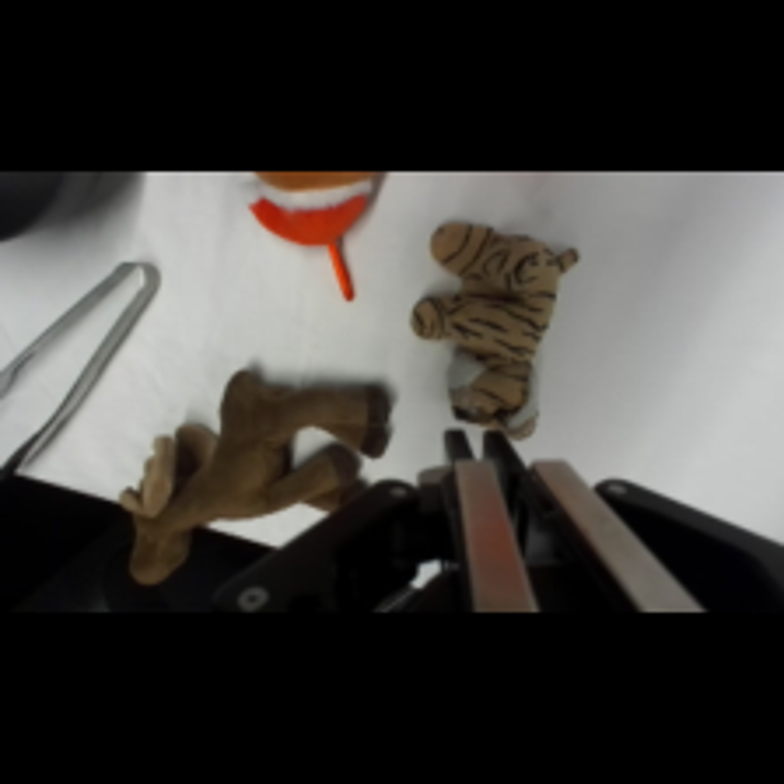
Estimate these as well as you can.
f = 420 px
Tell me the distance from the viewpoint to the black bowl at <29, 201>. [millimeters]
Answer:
291
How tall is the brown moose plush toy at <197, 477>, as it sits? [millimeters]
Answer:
56
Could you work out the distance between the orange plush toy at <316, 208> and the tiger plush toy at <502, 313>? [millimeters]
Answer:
126
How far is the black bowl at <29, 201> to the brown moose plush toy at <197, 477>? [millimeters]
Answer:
224
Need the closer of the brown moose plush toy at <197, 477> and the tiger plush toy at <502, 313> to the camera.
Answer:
tiger plush toy
